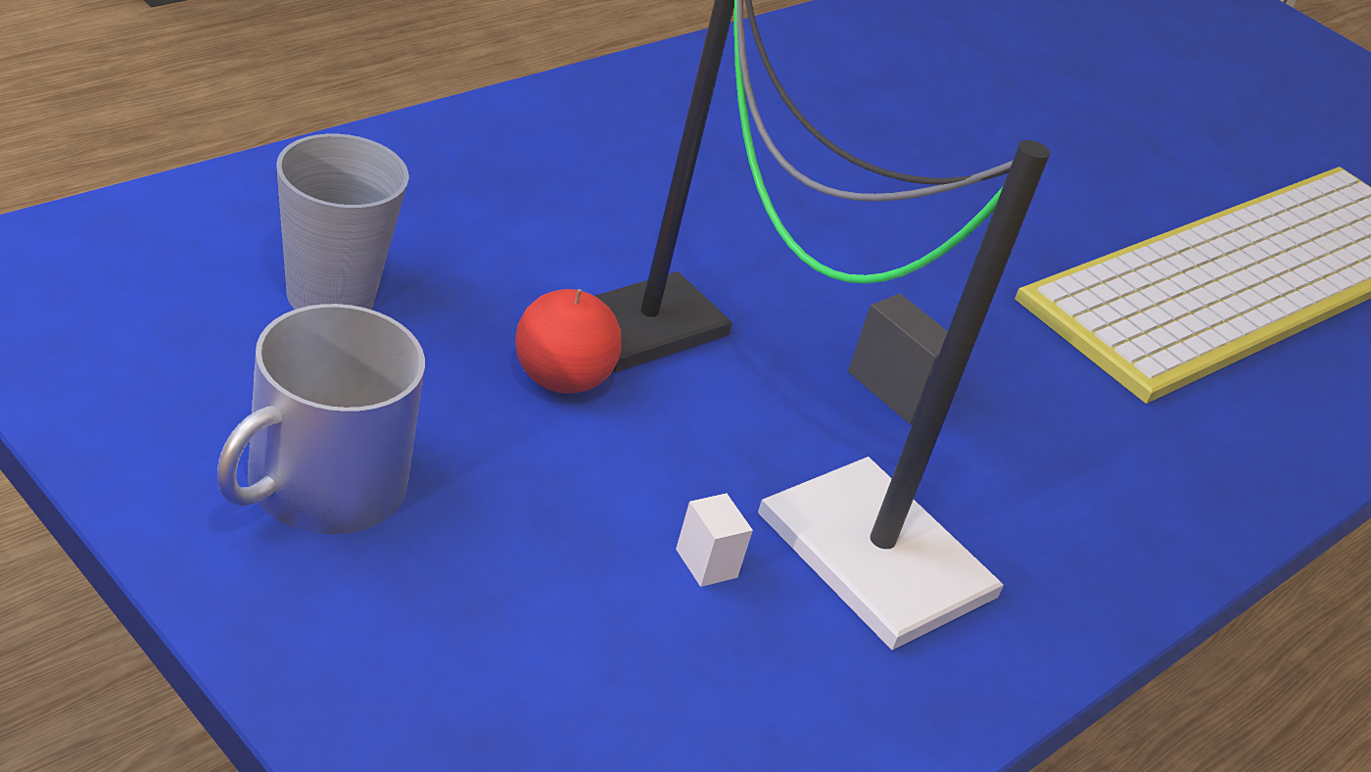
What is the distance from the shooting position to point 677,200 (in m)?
1.119

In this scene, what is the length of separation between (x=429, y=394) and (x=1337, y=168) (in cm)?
88.4

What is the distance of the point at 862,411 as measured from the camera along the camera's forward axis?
1172 millimetres

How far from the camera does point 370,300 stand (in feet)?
3.728

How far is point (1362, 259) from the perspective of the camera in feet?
4.703

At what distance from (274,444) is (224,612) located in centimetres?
9.4

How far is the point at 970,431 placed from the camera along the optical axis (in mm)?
1180

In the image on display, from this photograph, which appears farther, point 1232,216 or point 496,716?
point 1232,216

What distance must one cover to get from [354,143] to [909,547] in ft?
1.411

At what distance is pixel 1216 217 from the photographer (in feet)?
4.726

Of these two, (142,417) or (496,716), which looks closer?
(496,716)

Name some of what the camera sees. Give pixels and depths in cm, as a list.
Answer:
- cup [332,233]: 107.4 cm
- box [897,354]: 116.0 cm

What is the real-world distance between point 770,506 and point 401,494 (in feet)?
0.723

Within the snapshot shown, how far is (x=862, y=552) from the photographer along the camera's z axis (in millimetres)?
1045

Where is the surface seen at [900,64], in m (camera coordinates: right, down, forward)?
(0.190, -0.285, 1.562)

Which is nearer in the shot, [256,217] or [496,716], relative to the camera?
[496,716]

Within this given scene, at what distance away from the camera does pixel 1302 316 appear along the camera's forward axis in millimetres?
1350

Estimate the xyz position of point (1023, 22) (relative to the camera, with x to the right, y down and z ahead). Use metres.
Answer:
(0.322, -0.347, 1.679)
